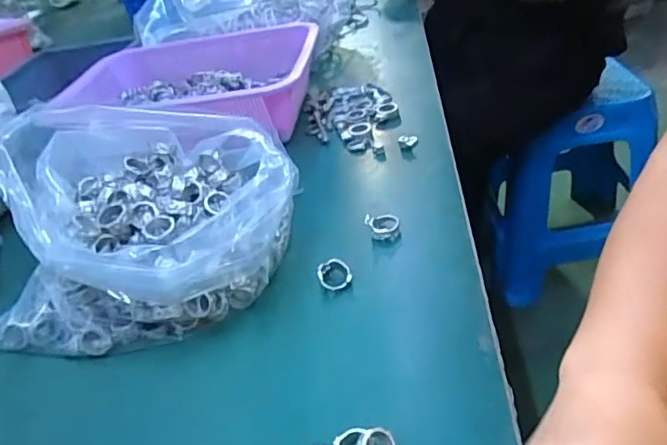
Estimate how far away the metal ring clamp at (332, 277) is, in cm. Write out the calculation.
Endpoints: (316, 275), (352, 275)
Real span ≈ 2.8 cm
Span in the image = 352 − 316 = 36 px
Focal length ≈ 550 px
Depth = focal length × real span / span in the image = 550 × 2.8 / 36 = 42.8 cm
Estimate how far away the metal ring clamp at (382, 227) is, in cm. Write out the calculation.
Endpoints: (364, 224), (399, 224)
Real span ≈ 3.0 cm
Span in the image = 399 − 364 = 35 px
Depth = focal length × real span / span in the image = 550 × 3.0 / 35 = 47.1 cm
